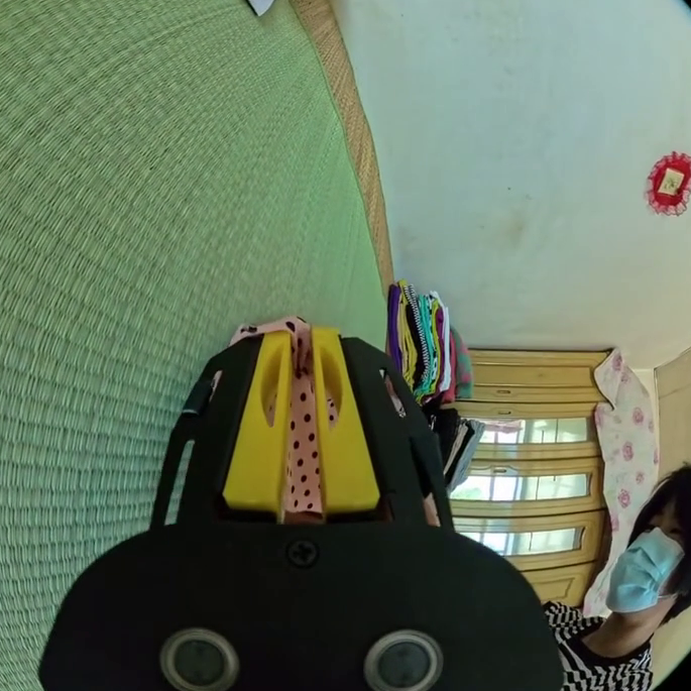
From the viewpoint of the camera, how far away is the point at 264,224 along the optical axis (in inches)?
9.61

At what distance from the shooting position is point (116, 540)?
0.10m

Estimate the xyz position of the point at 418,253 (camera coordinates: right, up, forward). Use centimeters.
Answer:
(36.7, 44.6, 134.8)

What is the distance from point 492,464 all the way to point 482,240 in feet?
5.60

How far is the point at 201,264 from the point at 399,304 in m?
1.15

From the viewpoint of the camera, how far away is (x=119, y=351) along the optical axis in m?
0.11

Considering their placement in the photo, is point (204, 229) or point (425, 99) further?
point (425, 99)

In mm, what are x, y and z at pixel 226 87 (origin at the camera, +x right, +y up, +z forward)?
(-88, 212, 158)

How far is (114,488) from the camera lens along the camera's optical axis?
0.342 ft

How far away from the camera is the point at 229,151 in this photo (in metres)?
0.18

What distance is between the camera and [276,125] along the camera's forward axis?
0.24 meters

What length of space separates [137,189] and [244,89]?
0.539 feet

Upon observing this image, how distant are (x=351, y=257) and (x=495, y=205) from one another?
80.7 cm

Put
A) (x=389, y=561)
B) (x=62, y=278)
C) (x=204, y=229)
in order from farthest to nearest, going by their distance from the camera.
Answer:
(x=204, y=229), (x=62, y=278), (x=389, y=561)

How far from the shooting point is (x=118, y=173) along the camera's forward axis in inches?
3.81

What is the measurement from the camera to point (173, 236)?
14.2 cm

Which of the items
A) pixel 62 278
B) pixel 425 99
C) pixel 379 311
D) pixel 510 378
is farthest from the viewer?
pixel 510 378

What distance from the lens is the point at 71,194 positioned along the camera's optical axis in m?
0.07

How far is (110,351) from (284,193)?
0.24 m

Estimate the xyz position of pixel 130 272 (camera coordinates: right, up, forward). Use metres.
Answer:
(-0.110, 0.038, 0.117)

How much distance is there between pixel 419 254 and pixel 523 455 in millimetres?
1795

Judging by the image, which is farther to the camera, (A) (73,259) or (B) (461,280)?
(B) (461,280)

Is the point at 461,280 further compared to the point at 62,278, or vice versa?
the point at 461,280
